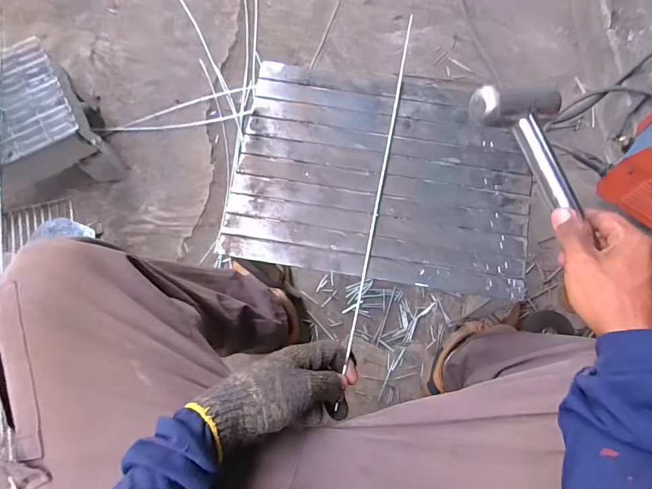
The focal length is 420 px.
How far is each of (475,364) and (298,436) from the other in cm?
33.4

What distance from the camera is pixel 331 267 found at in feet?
1.537

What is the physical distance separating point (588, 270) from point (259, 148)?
1.244 ft

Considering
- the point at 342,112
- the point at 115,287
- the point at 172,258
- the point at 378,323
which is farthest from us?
the point at 172,258

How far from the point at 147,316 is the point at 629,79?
957mm

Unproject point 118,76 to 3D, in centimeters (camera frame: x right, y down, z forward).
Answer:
(-48.1, -39.0, 108.8)

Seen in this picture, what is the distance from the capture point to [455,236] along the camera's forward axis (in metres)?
0.466

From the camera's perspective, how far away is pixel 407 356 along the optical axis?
80.0cm

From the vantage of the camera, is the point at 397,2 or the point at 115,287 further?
the point at 397,2

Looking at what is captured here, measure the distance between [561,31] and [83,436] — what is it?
117.2 centimetres

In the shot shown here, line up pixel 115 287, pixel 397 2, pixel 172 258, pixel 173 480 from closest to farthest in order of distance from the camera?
pixel 173 480, pixel 115 287, pixel 172 258, pixel 397 2

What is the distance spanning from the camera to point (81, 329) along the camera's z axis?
1.317 feet

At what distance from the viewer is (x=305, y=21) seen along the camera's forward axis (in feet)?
3.517

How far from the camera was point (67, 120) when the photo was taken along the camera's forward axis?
2.783ft

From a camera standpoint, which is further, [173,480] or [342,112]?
[342,112]

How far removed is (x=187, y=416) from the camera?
1.103 feet

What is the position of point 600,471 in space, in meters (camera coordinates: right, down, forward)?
(0.199, 0.164, 0.270)

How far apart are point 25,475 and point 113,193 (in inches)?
28.06

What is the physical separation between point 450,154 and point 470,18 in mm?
698

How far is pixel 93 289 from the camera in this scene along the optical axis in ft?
1.386

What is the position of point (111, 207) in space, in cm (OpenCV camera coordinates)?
(-45.8, -7.4, 97.9)

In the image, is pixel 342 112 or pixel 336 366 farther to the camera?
pixel 342 112

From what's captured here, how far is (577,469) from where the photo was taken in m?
0.287
